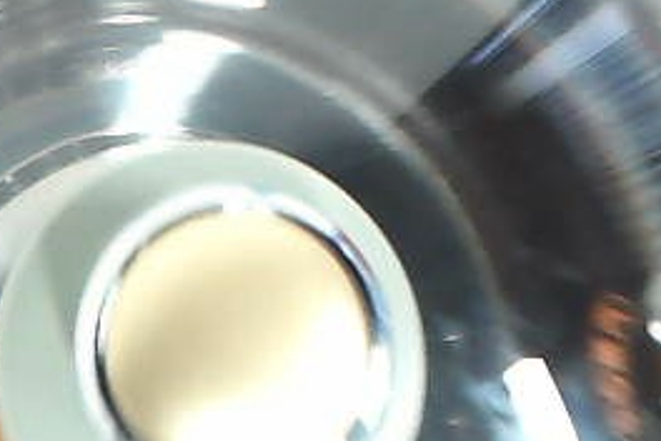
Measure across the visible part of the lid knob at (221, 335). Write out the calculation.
True size ≈ 3.9 cm
Edges: (131, 261), (344, 436)
Size in the image = sqrt((344 - 131)^2 + (436 - 261)^2) = 276 px
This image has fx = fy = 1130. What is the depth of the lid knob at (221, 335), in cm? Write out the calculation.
Depth = focal length * true size / size in the image = 1130 * 3.9 / 276 = 16.0 cm
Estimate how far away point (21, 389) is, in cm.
18.1
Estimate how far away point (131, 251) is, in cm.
16.4
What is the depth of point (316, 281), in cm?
16.6
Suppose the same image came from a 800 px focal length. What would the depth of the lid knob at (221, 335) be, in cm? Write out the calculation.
Depth = focal length * true size / size in the image = 800 * 3.9 / 276 = 11.3 cm
